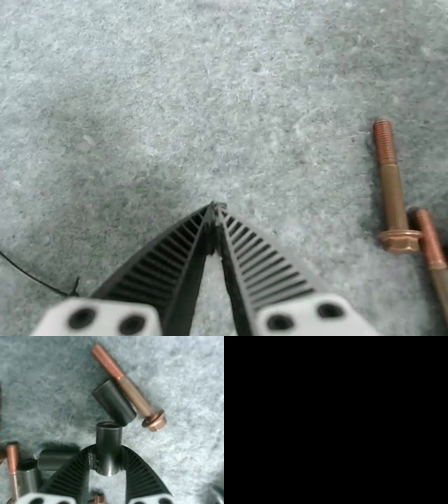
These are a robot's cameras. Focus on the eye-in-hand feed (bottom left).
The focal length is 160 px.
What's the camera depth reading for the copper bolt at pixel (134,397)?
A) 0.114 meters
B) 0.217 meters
A

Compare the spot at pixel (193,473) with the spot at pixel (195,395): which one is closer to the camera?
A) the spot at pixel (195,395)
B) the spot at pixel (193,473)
A

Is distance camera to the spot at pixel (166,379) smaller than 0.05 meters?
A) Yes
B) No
B

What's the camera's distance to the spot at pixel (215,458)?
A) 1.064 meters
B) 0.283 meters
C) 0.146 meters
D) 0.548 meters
C

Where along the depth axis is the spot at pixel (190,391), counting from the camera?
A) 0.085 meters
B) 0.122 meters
B

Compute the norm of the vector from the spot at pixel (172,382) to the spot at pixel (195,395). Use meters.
0.022 meters.

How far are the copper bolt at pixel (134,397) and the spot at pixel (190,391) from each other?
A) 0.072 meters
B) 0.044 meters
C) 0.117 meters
B

